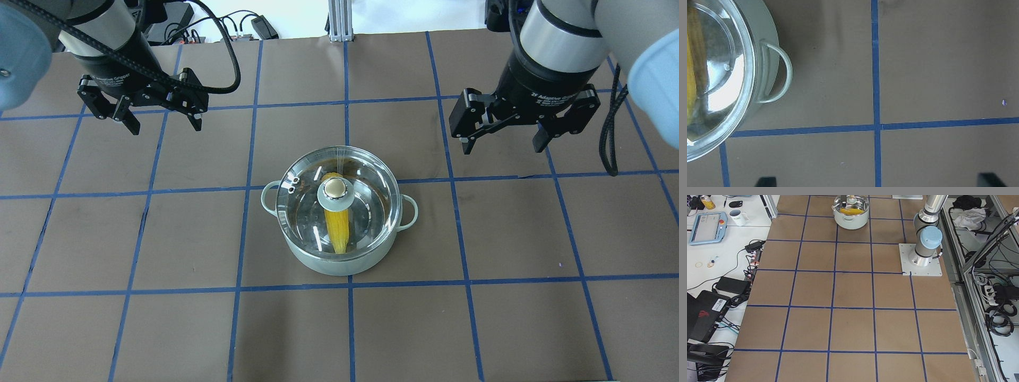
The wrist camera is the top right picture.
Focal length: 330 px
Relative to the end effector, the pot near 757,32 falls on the left.
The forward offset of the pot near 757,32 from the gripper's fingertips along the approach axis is 9in.
